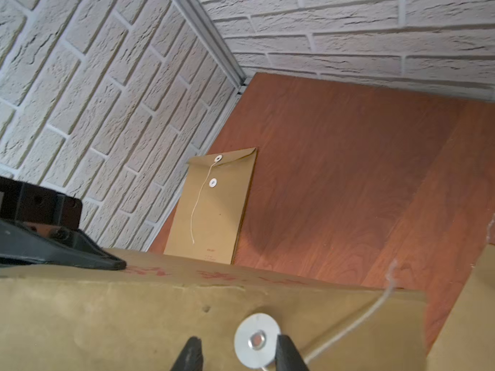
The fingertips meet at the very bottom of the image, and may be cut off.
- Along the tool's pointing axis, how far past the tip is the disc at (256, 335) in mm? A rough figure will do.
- 30 mm.
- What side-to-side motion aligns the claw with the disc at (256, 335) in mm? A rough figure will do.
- 8 mm right.
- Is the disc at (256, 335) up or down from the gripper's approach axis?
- Down.
